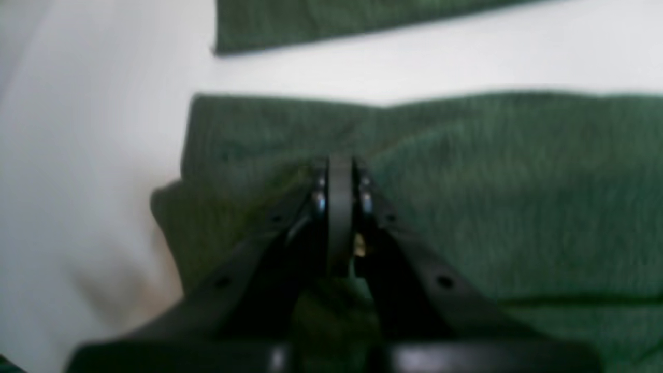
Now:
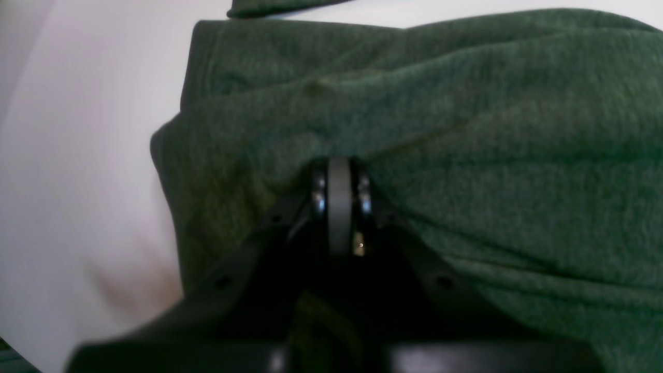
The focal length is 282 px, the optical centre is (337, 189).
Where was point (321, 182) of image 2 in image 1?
on the gripper
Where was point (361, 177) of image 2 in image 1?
on the gripper
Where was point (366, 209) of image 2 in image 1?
on the gripper
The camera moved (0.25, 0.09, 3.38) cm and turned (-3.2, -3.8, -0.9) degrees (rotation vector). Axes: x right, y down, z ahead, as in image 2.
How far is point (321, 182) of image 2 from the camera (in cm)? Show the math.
In image 1: it moves with the camera, so can't triangulate
Estimated depth ≈ 10.6 cm
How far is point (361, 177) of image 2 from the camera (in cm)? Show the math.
In image 1: it moves with the camera, so can't triangulate
Estimated depth ≈ 10.6 cm
